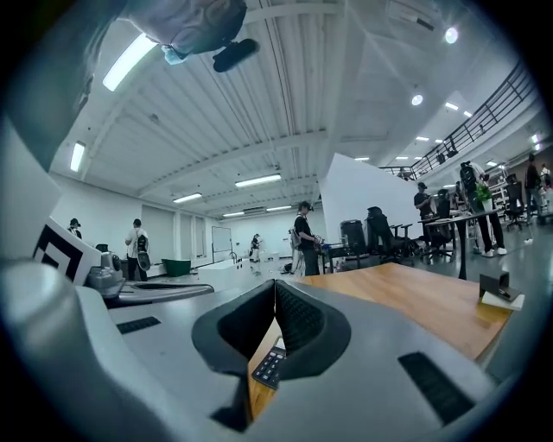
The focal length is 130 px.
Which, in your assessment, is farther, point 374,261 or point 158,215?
point 158,215

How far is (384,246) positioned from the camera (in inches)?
67.49

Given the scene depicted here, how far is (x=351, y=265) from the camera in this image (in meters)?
2.38

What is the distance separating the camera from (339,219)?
3325mm

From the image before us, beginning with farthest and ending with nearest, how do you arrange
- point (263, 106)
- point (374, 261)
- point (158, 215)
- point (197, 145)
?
point (158, 215), point (374, 261), point (197, 145), point (263, 106)

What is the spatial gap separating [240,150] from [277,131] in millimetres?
806

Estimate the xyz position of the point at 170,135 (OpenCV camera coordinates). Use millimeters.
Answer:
(-1807, -1407, 1636)

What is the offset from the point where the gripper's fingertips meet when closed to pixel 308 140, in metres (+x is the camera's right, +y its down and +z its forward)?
(0.588, -1.454, 1.996)

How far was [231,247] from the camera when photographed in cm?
502.8

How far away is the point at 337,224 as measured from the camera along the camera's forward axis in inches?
129.55

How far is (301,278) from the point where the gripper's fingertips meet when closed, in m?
0.98

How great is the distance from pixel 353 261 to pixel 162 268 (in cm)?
603.2

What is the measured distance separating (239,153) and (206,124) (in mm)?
811

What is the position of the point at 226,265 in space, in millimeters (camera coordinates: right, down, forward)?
(-1196, 1141, 2924)

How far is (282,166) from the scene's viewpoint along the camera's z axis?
127.41 inches

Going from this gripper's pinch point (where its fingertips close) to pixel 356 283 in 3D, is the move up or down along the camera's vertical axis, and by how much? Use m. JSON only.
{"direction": "down", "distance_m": 0.352}

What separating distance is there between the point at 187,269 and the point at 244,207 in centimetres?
334.7

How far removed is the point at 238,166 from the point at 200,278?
2824 millimetres

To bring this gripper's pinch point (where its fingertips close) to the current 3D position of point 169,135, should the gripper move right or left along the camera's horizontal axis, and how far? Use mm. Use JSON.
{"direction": "left", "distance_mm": 1820}

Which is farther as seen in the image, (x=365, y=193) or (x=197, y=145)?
(x=365, y=193)

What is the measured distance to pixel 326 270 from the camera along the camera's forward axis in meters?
2.73

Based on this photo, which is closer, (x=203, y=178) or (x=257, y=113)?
(x=257, y=113)

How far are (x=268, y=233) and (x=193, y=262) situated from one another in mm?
3442

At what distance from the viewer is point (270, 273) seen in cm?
384.3

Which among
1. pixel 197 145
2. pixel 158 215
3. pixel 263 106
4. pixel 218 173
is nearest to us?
pixel 263 106

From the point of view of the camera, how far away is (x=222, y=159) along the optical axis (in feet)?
7.91

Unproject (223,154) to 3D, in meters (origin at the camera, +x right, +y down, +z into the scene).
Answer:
(-1.093, -1.321, 2.417)
